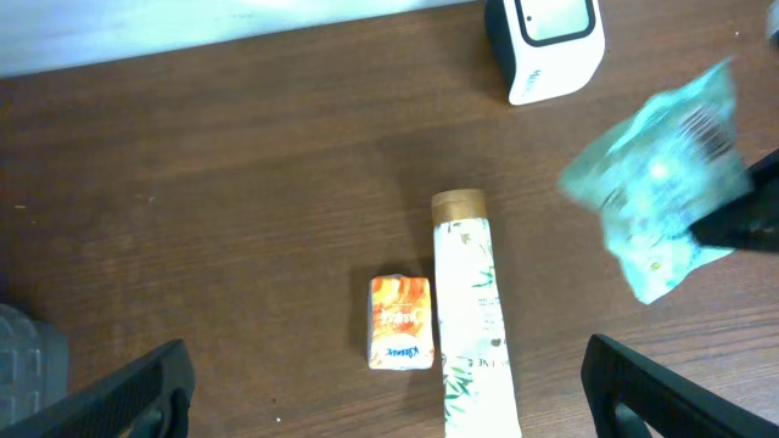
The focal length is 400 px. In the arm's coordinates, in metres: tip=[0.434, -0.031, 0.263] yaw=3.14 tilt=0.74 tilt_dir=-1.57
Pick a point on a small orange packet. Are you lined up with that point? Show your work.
Small orange packet: at (402, 351)
Where the gripper would land if lowered vertically: (389, 344)
Gap right in the image ≈ 0.011 m
Gap up in the image ≈ -0.005 m
Image right, in the arm's axes = (cos(yaw), sin(yaw)) = (cos(3.14), sin(3.14)) = (-1.000, 0.002)
Image up, in the arm's axes = (-sin(yaw), cos(yaw)) = (-0.002, -1.000)
Move = gap right × image right + gap up × image up = 0.011 × (-1.000, 0.002) + (-0.005) × (-0.002, -1.000) = (-0.011, 0.005) m
Target = tip + move = (0.434, -0.031) + (-0.011, 0.005) = (0.423, -0.026) m
Distance to move = √((-0.011)² + 0.005²) = 0.012 m
Lined up (within 0.02 m)? 0.012 < 0.02, so yes
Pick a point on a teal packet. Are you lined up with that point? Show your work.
Teal packet: at (659, 172)
Where the gripper would land if lowered vertically: (389, 344)
Gap right in the image ≈ 0.133 m
Gap up in the image ≈ 0.084 m
Image right, in the arm's axes = (cos(yaw), sin(yaw)) = (cos(3.14), sin(3.14)) = (-1.000, 0.002)
Image up, in the arm's axes = (-sin(yaw), cos(yaw)) = (-0.002, -1.000)
Move = gap right × image right + gap up × image up = 0.133 × (-1.000, 0.002) + 0.084 × (-0.002, -1.000) = (-0.133, -0.084) m
Target = tip + move = (0.434, -0.031) + (-0.133, -0.084) = (0.301, -0.115) m
Distance to move = √((-0.133)² + (-0.084)²) = 0.157 m
Lined up (within 0.02 m)? 0.157 ≥ 0.02, so no
